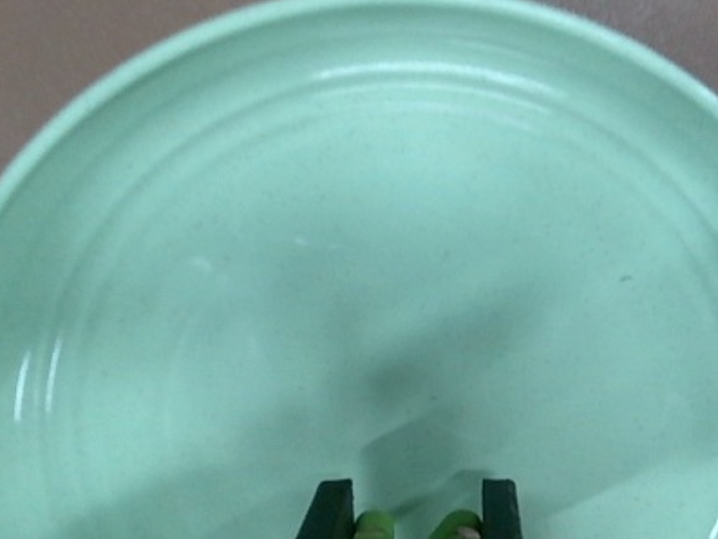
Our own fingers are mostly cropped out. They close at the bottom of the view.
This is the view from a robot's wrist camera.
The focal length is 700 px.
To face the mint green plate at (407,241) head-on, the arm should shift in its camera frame up.
